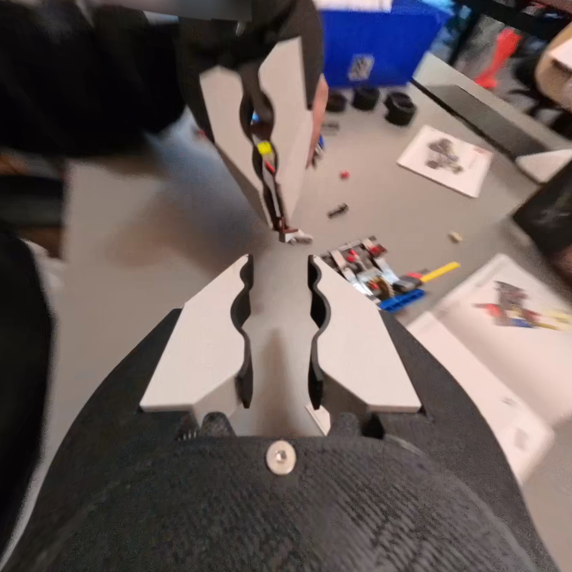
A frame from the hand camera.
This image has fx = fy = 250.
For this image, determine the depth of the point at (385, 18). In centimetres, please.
37.5 cm
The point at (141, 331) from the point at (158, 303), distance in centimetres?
2.4 cm
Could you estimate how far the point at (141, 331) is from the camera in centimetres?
18.4 cm
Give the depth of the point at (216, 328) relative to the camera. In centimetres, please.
8.4 cm
